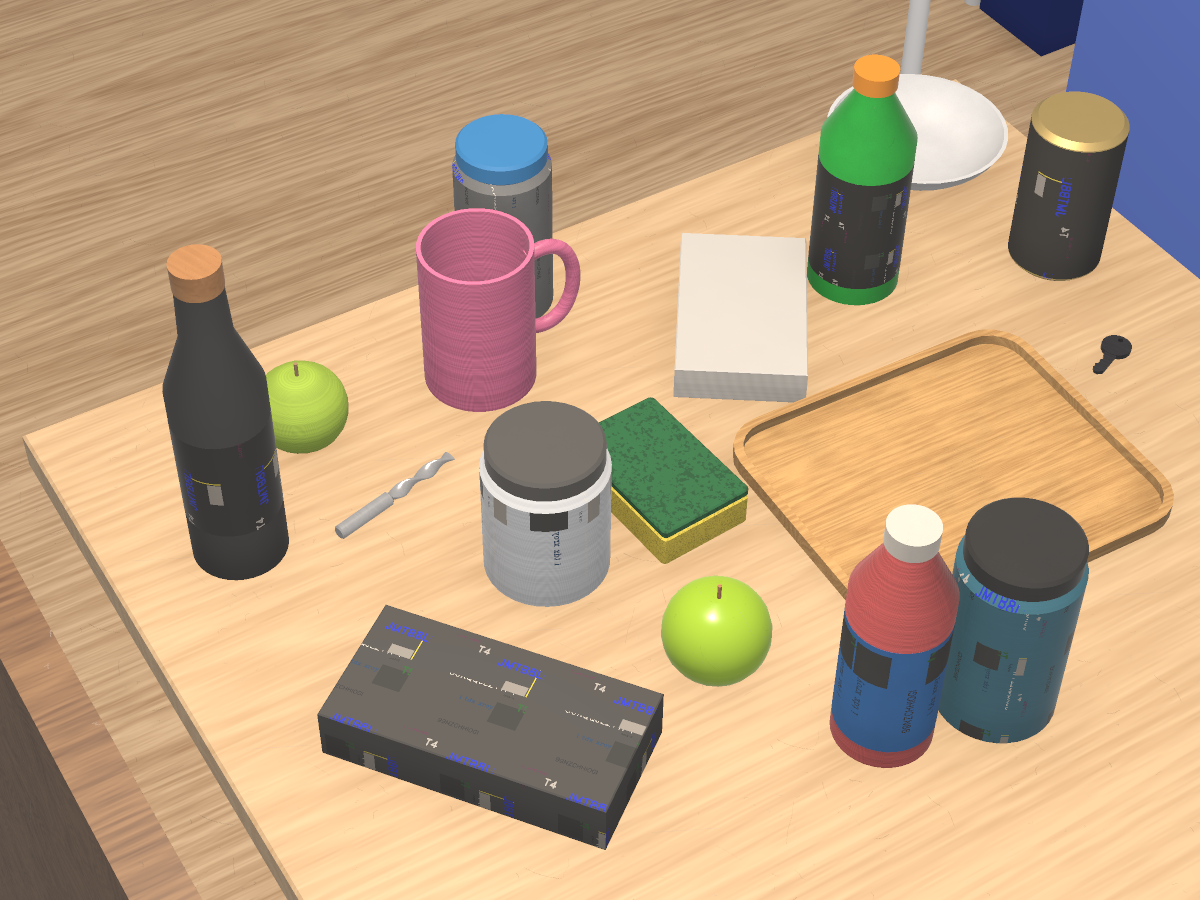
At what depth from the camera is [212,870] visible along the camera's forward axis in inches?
87.81

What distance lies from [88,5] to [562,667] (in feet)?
7.789

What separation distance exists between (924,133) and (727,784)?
2.057ft

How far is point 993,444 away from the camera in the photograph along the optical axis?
55.59 inches

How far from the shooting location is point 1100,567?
134.1cm

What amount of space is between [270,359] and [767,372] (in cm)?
33.8

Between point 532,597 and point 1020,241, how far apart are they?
1.533 feet

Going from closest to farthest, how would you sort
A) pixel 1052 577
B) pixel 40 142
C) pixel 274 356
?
pixel 1052 577
pixel 274 356
pixel 40 142

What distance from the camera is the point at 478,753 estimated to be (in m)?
1.192

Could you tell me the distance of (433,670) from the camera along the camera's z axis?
4.045 ft

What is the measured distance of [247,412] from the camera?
123.8 centimetres

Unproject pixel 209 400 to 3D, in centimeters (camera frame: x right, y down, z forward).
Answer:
(-22.2, -2.8, 122.5)

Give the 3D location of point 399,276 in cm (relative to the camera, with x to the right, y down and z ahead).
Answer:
(-26.8, -23.2, 288.9)

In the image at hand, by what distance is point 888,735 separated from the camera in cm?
121.1

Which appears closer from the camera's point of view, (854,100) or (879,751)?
(879,751)

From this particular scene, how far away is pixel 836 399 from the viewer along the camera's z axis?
56.64 inches

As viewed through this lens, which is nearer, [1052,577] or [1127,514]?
[1052,577]
